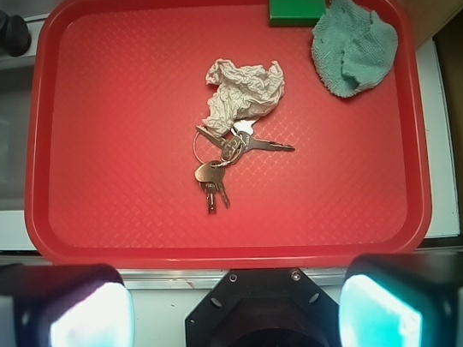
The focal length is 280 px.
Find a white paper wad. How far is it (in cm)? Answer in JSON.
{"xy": [244, 94], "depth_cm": 27.5}
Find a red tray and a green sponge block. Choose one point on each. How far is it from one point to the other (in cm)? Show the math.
Red tray: pixel (121, 218), depth: about 28.9 cm
Green sponge block: pixel (297, 10), depth: about 29.8 cm
Offset across the image: about 29.1 cm
Depth offset = 29.8 - 28.9 = 0.9 cm
Total distance = sqrt(offset across the image^2 + depth offset^2) = sqrt(29.1^2 + 0.9^2) = 29.1 cm
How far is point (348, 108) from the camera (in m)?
0.30
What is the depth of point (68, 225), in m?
0.29
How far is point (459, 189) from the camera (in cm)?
28.8
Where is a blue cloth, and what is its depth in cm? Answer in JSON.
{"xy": [355, 46], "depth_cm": 29.1}
